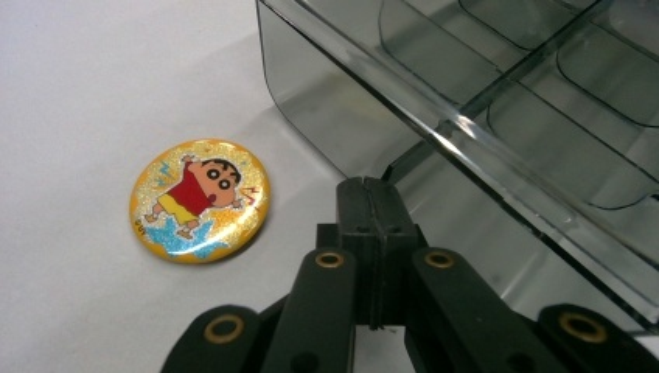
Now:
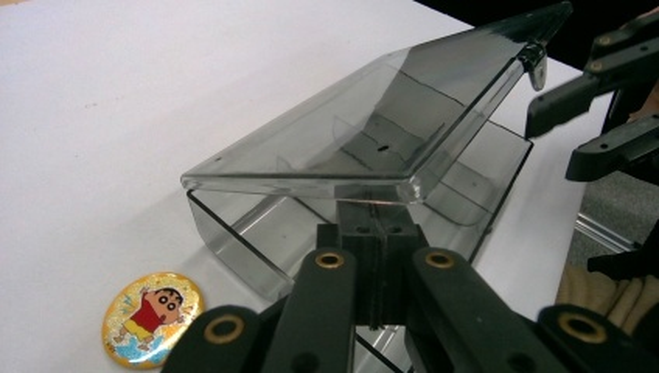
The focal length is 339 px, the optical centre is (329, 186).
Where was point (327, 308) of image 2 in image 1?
on the gripper
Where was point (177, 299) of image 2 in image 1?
[233, 175]
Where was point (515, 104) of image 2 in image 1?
out of view
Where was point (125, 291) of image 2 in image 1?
[162, 157]
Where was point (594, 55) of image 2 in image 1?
out of view
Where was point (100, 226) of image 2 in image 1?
[134, 74]
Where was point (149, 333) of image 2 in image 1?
[193, 216]
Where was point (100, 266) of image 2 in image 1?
[131, 123]
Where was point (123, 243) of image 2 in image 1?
[163, 98]
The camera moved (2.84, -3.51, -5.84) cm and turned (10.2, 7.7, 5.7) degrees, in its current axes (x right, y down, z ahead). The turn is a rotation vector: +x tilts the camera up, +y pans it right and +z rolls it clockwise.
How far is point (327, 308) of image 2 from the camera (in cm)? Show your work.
In image 1: it moves with the camera, so can't triangulate
Depth ≈ 5.8 cm
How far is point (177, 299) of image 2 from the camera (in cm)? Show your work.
In image 1: (233, 175)
Lens distortion: small
With the camera's turn undone = (233, 175) rotated by (-10.2, -7.7, -5.7) degrees = (182, 249)
Shift in y = 249 - 299 = -50 px
Pixels from centre = 249 - 186 = 63 px
Depth = (focal length * move down - pixels from centre * move ahead) / shift = (339 * (-3.51) - 63 * (-5.84)) / (-50) = (-1189.89 - (-367.92)) / (-50) = -821.97 / (-50) = 16.4 cm
